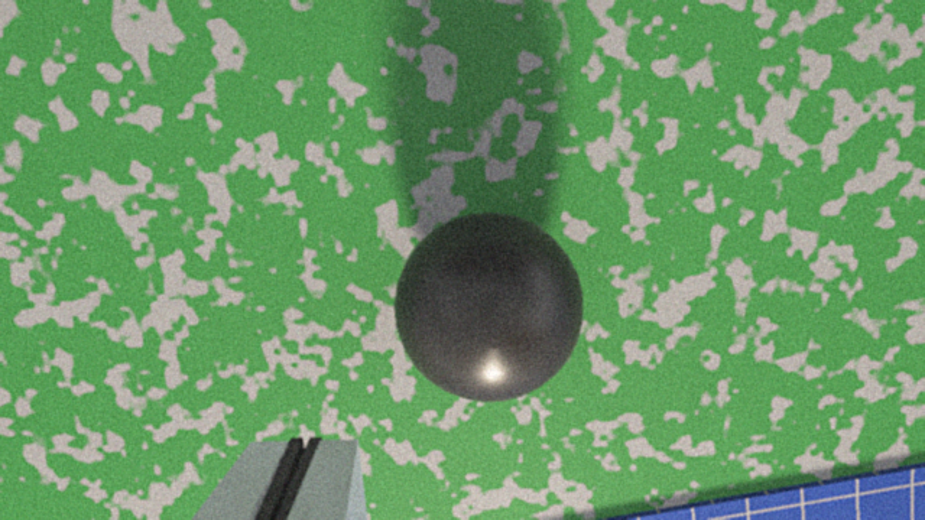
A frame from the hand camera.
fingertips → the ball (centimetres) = 7
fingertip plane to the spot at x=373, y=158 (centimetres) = 12
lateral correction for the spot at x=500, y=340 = right
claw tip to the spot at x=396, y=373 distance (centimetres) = 13
